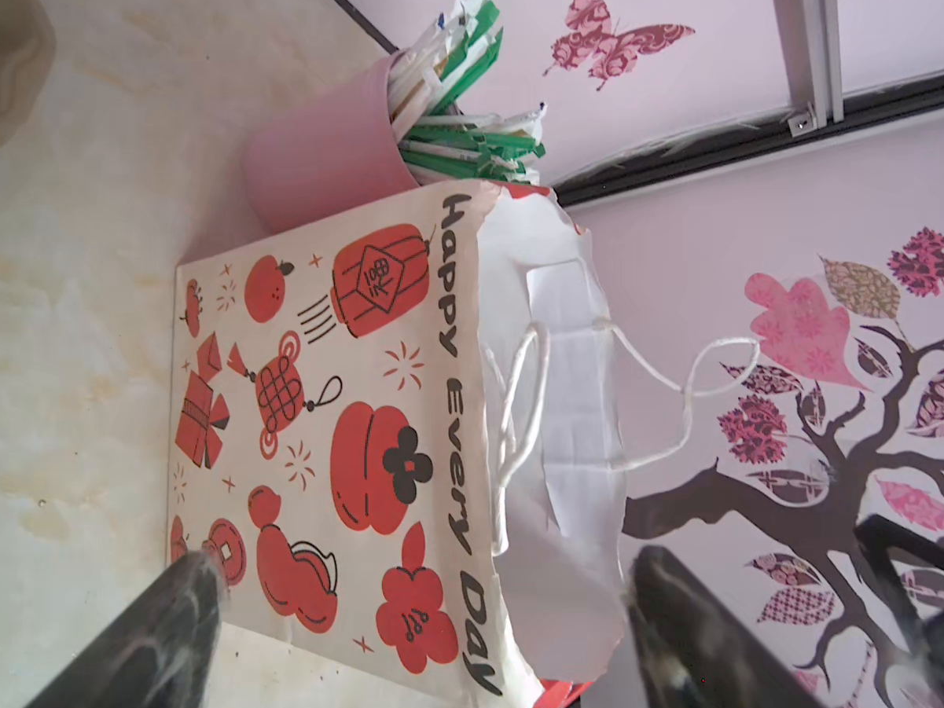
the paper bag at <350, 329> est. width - 27.8 cm.
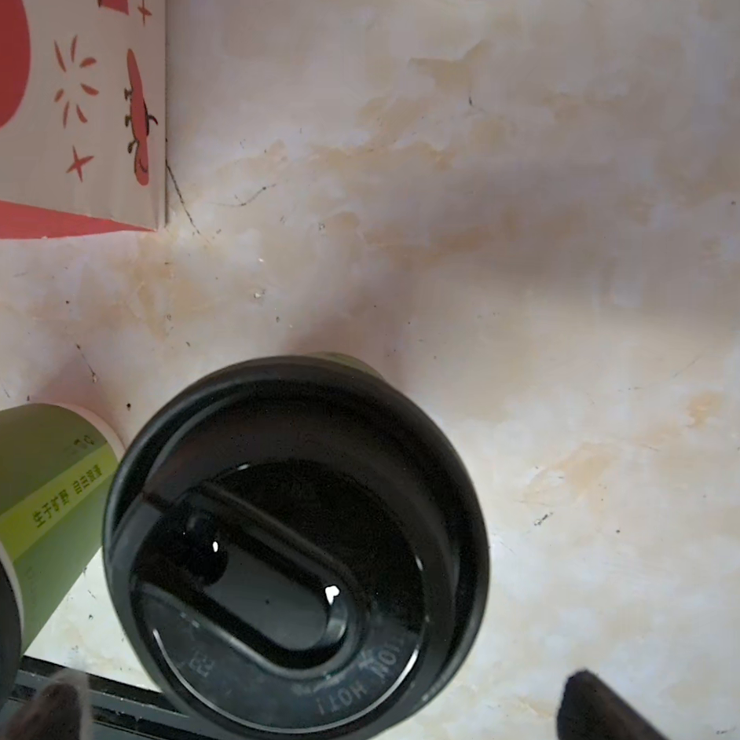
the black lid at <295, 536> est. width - 7.8 cm.
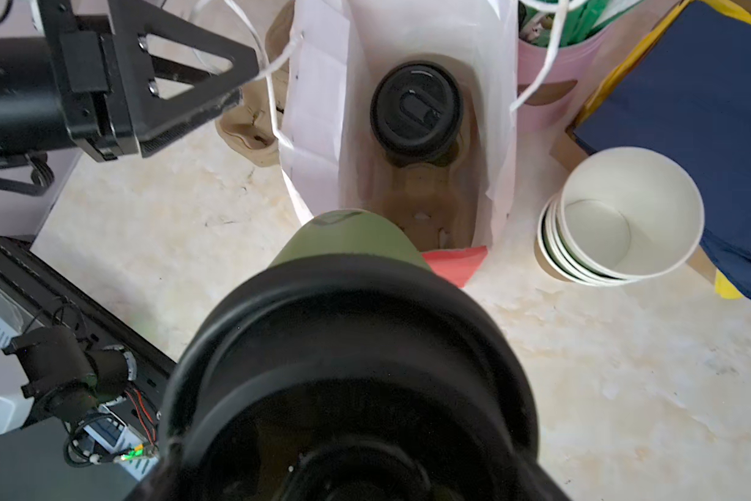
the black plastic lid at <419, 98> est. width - 8.5 cm.
